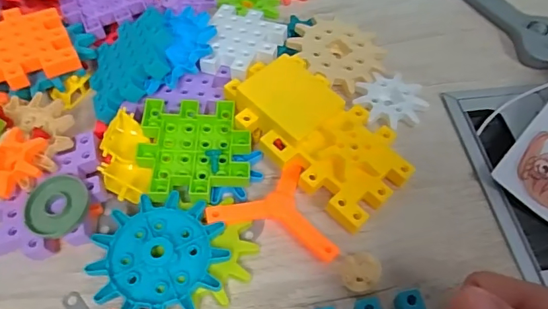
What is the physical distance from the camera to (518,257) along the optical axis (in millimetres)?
283

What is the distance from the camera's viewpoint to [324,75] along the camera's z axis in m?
0.350

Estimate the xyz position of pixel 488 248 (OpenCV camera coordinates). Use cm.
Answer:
(12.9, 5.6, 28.7)

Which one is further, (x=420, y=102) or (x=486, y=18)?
(x=486, y=18)

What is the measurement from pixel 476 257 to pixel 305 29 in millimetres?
204

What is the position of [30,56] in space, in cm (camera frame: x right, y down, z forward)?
(-16.6, -6.7, 32.4)

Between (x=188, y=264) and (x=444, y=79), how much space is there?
23.2 cm

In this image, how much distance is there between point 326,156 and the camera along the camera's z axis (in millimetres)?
296

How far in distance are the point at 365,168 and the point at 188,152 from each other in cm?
11.3

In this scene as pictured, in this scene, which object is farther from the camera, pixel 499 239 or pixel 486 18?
pixel 486 18

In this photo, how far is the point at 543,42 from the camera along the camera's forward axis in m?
0.371

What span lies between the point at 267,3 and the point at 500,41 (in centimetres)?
19.2

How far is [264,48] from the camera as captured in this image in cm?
35.0

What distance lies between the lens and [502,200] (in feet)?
0.985

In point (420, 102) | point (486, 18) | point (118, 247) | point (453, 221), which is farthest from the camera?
point (486, 18)

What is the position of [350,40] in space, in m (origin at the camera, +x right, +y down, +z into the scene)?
(0.059, -0.088, 0.369)

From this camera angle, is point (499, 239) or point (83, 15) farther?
point (83, 15)

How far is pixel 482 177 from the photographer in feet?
1.020

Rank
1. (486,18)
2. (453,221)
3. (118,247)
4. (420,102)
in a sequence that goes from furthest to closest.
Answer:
(486,18) > (420,102) > (453,221) > (118,247)

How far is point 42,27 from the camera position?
0.342 meters

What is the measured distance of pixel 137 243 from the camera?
27.2cm

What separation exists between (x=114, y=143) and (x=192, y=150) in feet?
0.168
